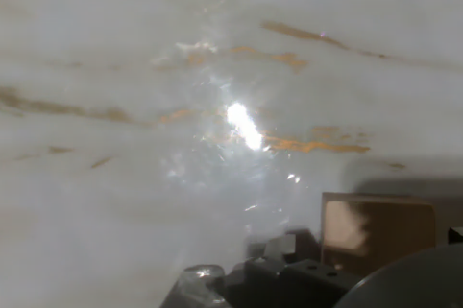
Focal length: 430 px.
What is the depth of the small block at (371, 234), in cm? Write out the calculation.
Physical size ≈ 4.8 cm
Edges: (321, 233), (436, 237)
Size in the image = sqrt((436 - 321)^2 + (237 - 233)^2) = 115 px
Distance = focal length * physical size / size in the image = 430 * 4.8 / 115 = 17.9 cm
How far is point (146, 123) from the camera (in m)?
0.24
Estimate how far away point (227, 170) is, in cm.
24.1
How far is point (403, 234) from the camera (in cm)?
18.1
